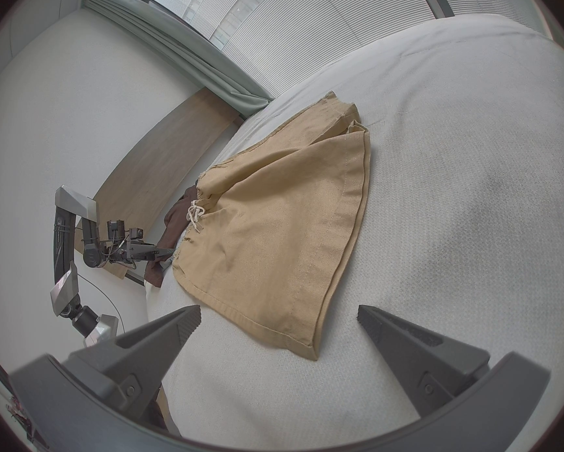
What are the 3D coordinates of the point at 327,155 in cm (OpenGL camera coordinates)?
(4.9, 7.5, -16.9)

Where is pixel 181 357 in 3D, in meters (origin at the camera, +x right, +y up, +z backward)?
(-0.142, -0.189, -0.179)

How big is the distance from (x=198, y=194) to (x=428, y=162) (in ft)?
1.62

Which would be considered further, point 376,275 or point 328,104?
point 328,104

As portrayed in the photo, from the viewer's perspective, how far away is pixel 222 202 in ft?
1.08

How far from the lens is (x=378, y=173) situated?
5.23 inches

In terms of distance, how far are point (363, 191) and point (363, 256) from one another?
57 mm

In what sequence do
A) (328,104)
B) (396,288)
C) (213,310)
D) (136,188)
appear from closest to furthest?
(396,288), (213,310), (328,104), (136,188)

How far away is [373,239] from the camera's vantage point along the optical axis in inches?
4.31

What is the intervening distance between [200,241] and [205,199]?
0.402 ft

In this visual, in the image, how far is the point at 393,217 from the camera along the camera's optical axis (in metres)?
0.11

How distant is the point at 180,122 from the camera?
957 mm

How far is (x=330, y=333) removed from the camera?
9.4 cm

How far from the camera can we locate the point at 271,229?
7.88 inches

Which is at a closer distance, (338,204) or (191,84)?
(338,204)

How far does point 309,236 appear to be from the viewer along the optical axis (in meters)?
0.15

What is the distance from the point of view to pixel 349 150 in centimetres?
15.0

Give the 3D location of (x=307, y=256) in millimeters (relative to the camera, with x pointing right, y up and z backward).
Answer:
(21, -25, -136)

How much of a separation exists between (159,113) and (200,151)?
43.9 cm

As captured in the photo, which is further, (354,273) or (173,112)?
(173,112)

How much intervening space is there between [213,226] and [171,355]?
0.32 m

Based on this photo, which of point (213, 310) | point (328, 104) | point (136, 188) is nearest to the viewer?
point (213, 310)

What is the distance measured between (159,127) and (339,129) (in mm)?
1238
